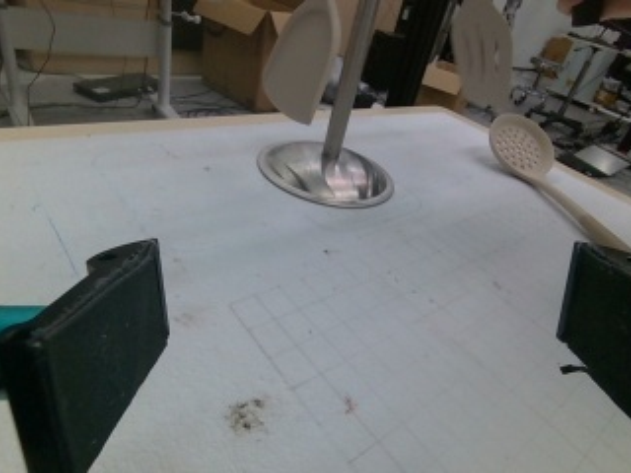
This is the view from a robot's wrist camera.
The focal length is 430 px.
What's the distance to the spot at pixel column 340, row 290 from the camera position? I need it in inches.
12.2 in
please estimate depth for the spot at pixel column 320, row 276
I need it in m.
0.320 m
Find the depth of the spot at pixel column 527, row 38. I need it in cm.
359.7 cm
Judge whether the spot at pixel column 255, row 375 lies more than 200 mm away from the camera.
yes
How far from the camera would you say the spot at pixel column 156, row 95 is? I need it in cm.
213.5 cm
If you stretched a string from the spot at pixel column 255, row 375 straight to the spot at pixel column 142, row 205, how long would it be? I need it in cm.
18.3 cm
